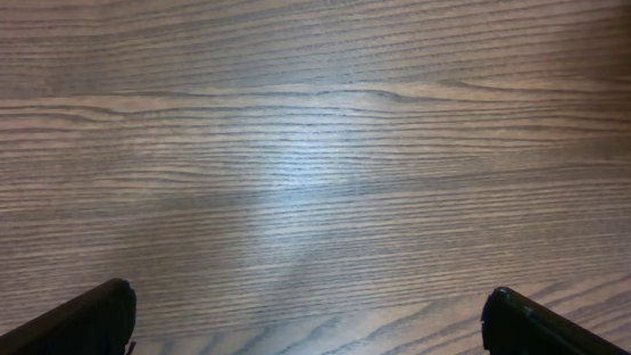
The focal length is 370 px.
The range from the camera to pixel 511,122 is 29.2 cm.
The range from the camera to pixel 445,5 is 28.9 cm.
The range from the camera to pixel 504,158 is 28.9 cm.
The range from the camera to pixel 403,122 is 27.5 cm.
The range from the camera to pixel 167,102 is 24.4 cm.
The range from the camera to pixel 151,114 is 24.2 cm.
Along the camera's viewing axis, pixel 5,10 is 22.9 cm out.
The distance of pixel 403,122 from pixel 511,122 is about 9.2 cm.
